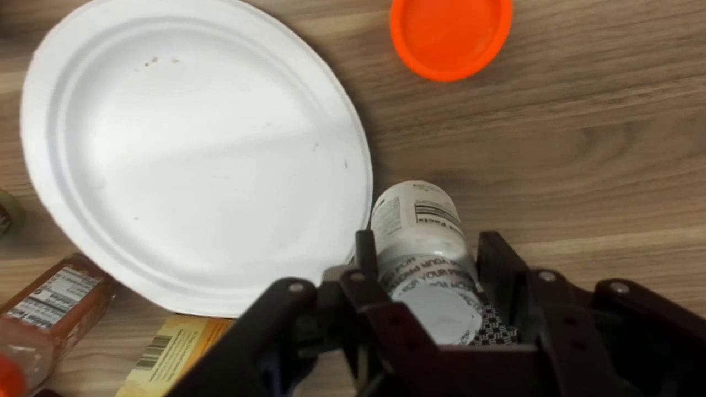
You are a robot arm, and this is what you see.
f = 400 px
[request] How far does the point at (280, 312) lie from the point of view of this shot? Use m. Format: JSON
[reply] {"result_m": 0.106}
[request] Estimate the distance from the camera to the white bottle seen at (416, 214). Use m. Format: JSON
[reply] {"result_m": 0.175}
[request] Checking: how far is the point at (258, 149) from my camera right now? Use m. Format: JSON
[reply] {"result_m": 0.263}
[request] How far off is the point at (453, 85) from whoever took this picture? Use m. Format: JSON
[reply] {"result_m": 0.237}
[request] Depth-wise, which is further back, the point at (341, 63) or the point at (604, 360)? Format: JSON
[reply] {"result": "point at (341, 63)"}
